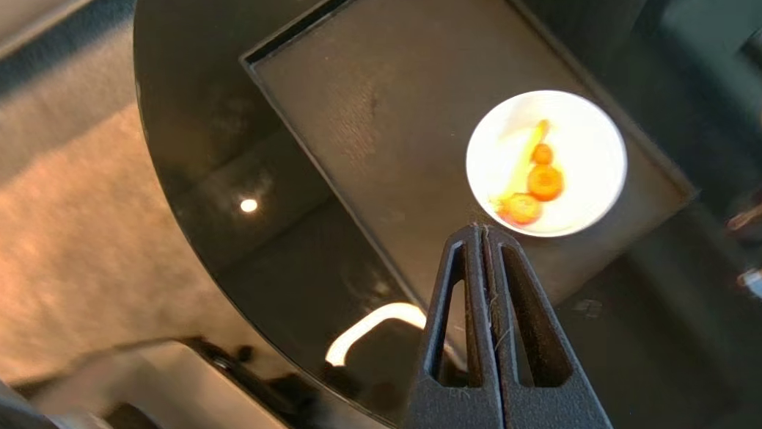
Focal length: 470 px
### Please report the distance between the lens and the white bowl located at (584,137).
~39.8 cm.

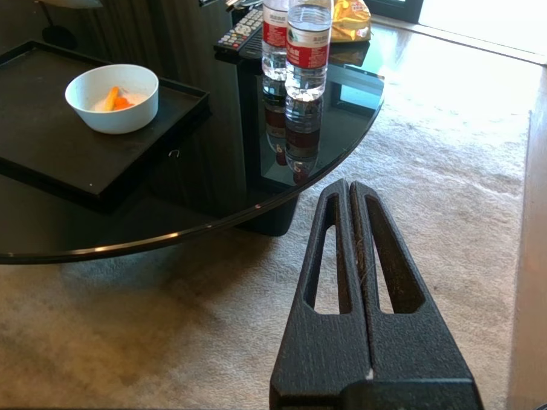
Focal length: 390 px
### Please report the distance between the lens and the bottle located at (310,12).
~53.7 cm.

